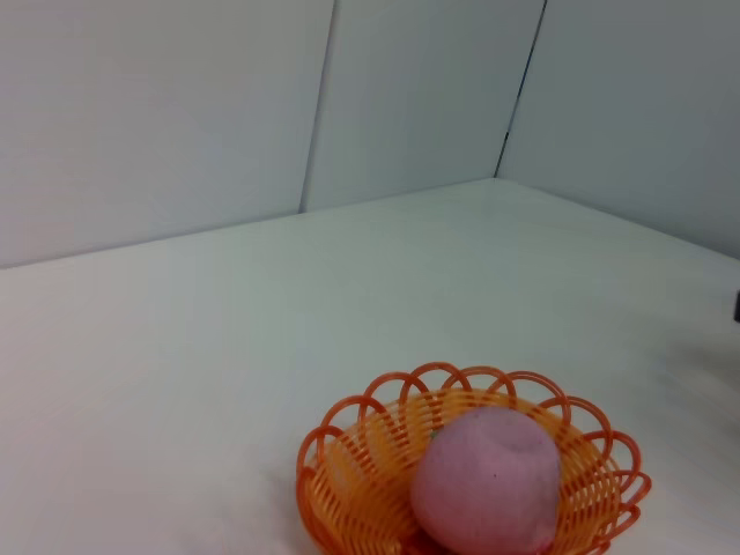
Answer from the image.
Input: Which is the closer of the two, the spot at (330, 111) or the spot at (325, 527)?
Output: spot at (325, 527)
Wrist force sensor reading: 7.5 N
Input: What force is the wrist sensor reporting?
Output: The wrist sensor is reporting 7.5 N.
Input: Camera-to-spot at (696, 274) range in mm? Just the number.
Output: 709
Input: Quick one: depth of the basket @ (348, 487) in mm? Just the number.
Output: 299
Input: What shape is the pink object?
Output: It is roughly round, with a dent in the top.
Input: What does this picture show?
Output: A pink, rounded object sits in an orange basket with a looped rim on a white surface, with pale panels behind it.
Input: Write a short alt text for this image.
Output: A pink, fruit-like object in an orange basket on a white surface.
